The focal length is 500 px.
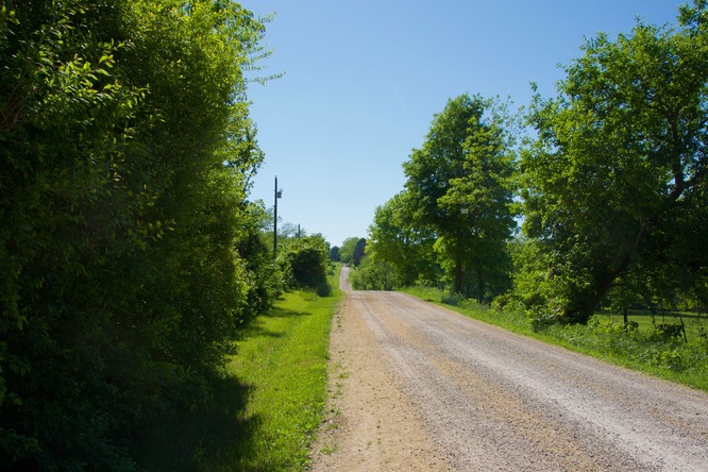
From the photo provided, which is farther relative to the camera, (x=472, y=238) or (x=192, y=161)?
(x=472, y=238)

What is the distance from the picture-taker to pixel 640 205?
17017mm

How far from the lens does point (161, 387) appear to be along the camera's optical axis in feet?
18.7

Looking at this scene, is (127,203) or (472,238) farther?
(472,238)

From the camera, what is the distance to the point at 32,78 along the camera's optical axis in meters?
2.94

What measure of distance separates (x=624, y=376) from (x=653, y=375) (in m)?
0.82

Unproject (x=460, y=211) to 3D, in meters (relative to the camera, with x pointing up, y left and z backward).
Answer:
(1.71, -7.42, -35.09)

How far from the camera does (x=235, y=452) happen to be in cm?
562

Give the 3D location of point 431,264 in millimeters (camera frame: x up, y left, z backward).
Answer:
(-3408, -9107, -59419)

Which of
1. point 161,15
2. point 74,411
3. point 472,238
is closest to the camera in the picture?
point 74,411

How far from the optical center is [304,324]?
18569 mm

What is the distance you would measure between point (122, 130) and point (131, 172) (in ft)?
1.73

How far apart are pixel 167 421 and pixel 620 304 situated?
17023 millimetres

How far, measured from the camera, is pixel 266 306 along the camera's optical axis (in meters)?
22.5

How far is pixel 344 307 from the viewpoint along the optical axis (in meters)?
27.0

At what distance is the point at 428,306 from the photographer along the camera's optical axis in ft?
95.5

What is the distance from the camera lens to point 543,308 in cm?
1946

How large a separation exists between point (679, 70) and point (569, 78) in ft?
12.2

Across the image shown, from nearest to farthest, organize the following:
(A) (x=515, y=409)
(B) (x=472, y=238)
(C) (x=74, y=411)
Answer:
(C) (x=74, y=411), (A) (x=515, y=409), (B) (x=472, y=238)

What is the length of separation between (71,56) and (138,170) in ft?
3.34

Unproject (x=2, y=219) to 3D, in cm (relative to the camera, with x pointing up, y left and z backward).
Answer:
(10, 209, -285)

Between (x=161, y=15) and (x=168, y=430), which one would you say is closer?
(x=161, y=15)

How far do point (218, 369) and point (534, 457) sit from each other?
5.37m
